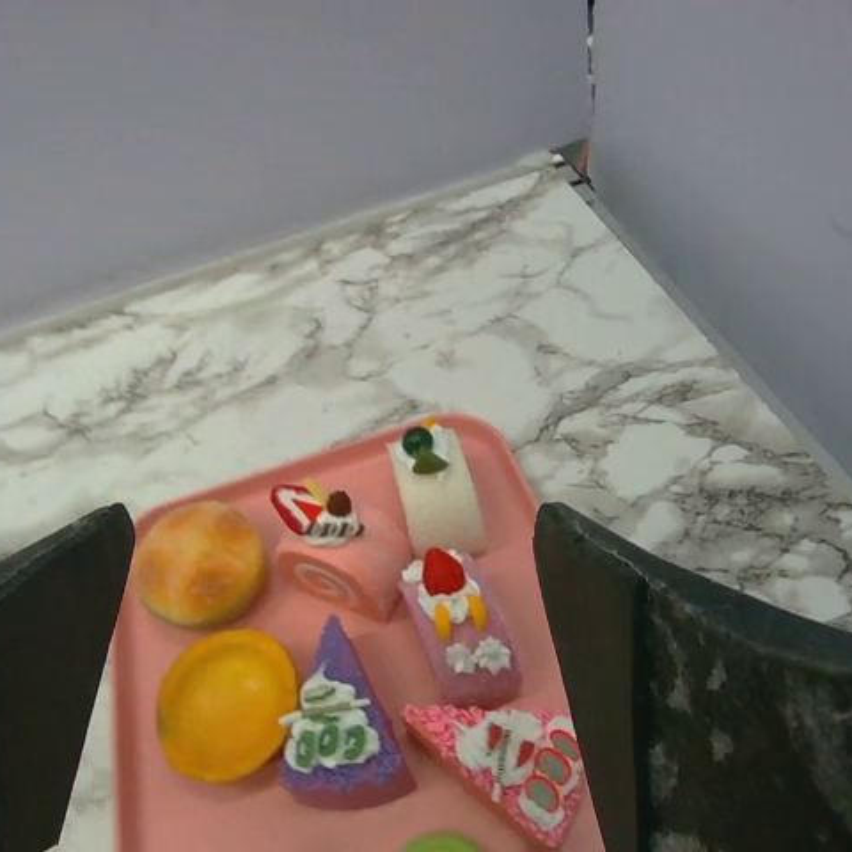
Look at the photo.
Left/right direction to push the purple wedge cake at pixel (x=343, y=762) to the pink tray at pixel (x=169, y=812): left.
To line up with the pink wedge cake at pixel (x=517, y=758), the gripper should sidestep right.
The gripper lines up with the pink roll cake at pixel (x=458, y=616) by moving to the right.
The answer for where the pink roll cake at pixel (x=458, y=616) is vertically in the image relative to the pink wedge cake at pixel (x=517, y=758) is up.
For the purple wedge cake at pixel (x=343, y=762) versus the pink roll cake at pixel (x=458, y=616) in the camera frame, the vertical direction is down.
